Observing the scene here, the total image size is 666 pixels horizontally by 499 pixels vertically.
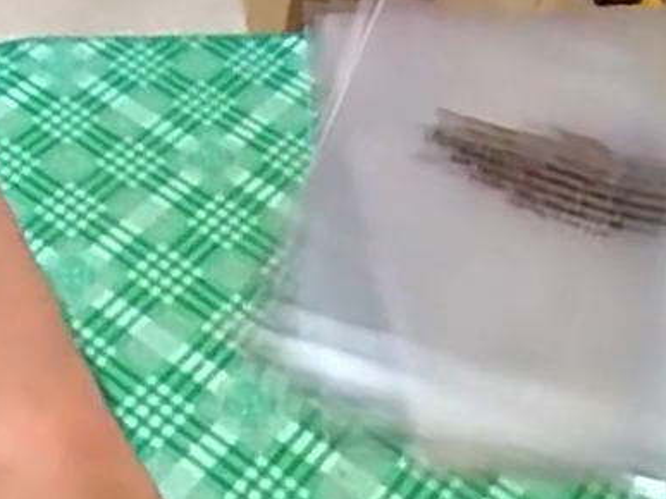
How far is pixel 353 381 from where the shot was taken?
41.3cm

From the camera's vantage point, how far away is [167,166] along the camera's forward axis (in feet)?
1.53

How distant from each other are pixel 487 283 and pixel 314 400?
89mm

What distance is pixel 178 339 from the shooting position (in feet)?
1.37

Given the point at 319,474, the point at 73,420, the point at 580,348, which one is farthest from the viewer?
the point at 580,348

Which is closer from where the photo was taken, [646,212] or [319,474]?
[319,474]

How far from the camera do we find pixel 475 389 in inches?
16.51

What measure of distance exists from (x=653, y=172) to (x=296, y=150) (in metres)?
0.14

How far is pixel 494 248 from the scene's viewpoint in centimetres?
46.5

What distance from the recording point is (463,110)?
496 millimetres

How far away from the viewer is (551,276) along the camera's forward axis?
460mm

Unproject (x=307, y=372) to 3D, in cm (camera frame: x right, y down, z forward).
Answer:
(-0.9, 4.1, 41.2)

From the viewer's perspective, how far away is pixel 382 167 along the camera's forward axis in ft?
1.59

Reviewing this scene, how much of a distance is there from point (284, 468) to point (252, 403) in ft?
0.08

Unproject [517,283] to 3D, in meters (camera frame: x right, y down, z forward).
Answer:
(0.067, 0.012, 0.457)

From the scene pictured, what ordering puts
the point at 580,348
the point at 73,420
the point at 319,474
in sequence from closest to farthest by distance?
1. the point at 73,420
2. the point at 319,474
3. the point at 580,348

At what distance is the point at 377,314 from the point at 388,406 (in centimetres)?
4.5

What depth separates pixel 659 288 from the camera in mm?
459

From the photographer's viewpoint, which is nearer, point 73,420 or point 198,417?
point 73,420

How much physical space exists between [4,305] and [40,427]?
37mm

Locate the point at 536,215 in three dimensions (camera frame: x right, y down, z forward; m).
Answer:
(0.077, -0.014, 0.473)

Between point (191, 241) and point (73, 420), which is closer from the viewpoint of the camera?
point (73, 420)

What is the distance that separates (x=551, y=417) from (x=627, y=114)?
15.2 cm
